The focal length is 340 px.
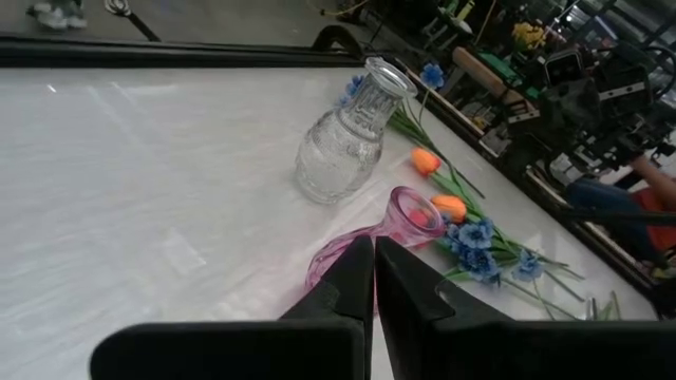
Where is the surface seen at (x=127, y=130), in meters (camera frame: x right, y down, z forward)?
(-0.174, -0.051, 0.276)

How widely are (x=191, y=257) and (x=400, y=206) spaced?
145 millimetres

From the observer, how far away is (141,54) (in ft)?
1.083

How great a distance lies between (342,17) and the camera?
4.282m

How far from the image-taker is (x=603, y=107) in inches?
19.20

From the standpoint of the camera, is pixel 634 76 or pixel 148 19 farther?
pixel 148 19

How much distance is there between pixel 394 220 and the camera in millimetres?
193

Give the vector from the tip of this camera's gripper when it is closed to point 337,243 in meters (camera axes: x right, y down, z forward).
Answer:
(-0.013, 0.014, 0.118)

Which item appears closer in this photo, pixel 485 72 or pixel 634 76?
pixel 634 76

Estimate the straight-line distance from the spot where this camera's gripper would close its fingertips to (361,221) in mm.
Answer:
247

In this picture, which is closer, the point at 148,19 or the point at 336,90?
the point at 336,90

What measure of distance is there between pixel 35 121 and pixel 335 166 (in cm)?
22.3

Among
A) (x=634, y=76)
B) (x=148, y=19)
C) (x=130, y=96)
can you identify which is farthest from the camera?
(x=148, y=19)

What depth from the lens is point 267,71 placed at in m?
0.473

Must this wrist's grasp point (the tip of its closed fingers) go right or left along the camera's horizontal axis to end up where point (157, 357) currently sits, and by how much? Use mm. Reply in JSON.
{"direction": "left", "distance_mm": 30}

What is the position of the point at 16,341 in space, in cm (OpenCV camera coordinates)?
(-15.1, 6.9, 15.8)

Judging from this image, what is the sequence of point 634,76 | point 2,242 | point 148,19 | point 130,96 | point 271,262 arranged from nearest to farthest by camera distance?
1. point 2,242
2. point 271,262
3. point 130,96
4. point 634,76
5. point 148,19

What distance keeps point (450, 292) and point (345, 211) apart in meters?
0.286

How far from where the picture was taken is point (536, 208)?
26.50 inches

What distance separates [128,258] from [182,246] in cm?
3.3

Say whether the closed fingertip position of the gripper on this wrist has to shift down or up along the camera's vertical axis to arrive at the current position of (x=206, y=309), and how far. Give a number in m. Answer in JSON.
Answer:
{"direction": "down", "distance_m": 0.054}

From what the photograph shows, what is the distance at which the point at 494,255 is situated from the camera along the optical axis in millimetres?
402

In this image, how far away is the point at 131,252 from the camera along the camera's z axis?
21.2 centimetres

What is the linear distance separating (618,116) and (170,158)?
1.908 feet

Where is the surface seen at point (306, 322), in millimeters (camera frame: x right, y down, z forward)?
(-4, 14, 36)

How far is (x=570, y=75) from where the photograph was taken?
51.1cm

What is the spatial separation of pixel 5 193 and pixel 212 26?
254.9cm
